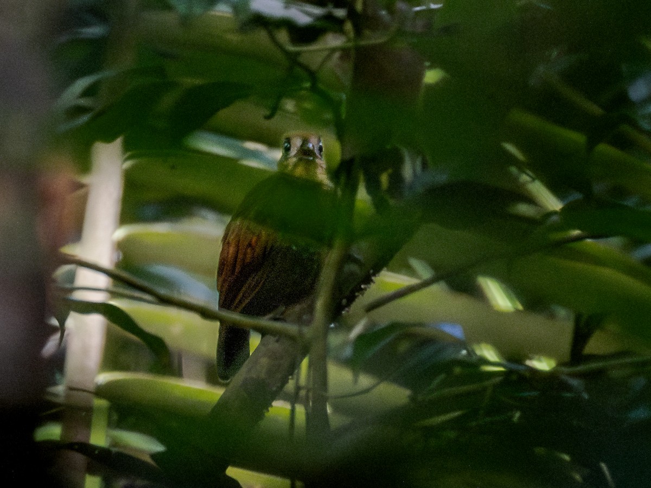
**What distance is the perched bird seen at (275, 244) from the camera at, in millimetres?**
862 mm

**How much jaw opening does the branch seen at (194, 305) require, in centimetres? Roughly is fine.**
1 cm

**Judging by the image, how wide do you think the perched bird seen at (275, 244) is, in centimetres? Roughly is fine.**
10 cm

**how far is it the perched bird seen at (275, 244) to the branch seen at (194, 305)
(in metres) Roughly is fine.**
0.09 m

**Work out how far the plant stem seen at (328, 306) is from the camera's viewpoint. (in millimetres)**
860 mm

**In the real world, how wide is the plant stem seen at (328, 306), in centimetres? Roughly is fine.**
2 cm

